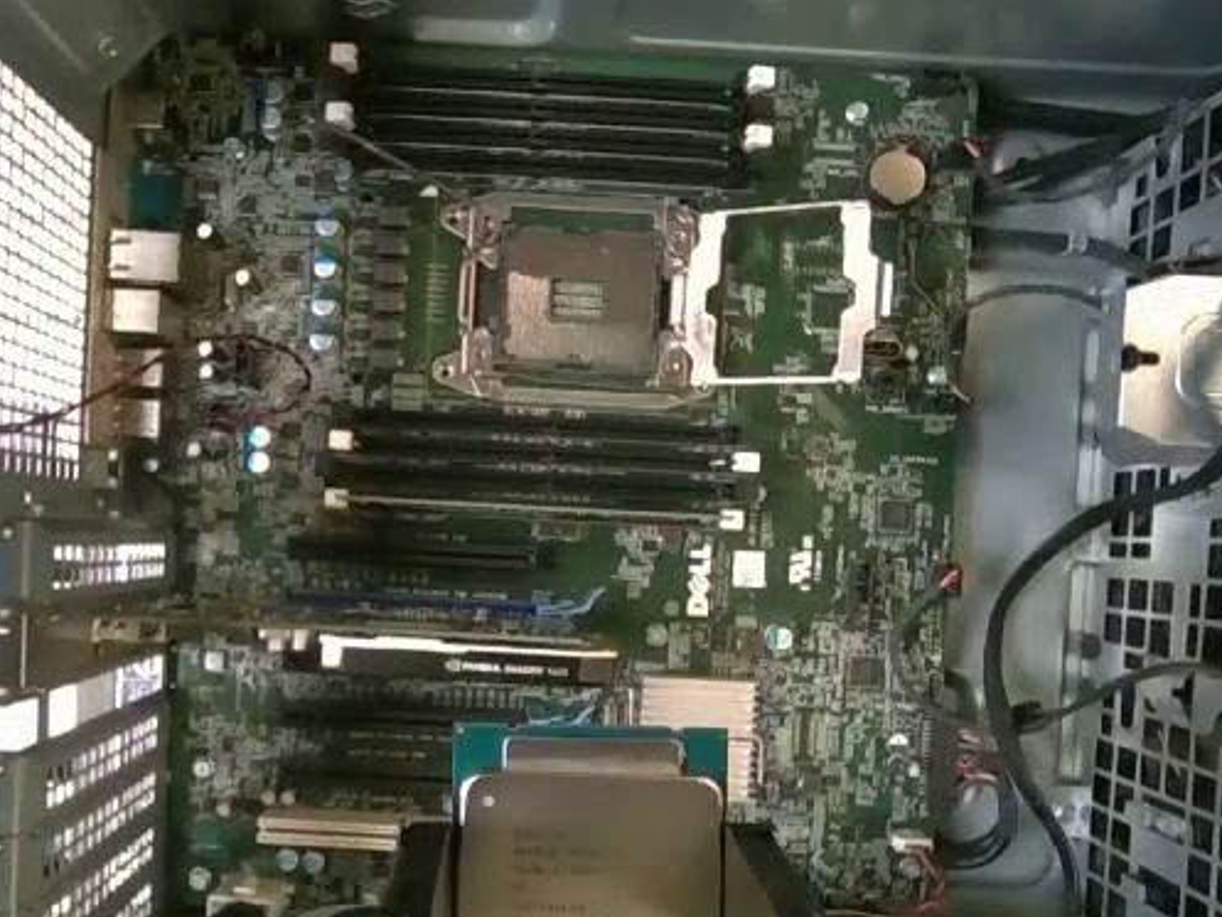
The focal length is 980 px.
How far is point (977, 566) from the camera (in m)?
0.372
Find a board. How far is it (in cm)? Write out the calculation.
Location: (547, 519)
Edges: (169, 471), (950, 503)
Size in the image = sqrt((950 - 169)^2 + (503 - 471)^2) = 782 px
True size ≈ 28.8 cm
Depth = focal length * true size / size in the image = 980 * 28.8 / 782 = 36.1 cm
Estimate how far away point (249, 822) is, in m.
0.359
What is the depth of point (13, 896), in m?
0.251
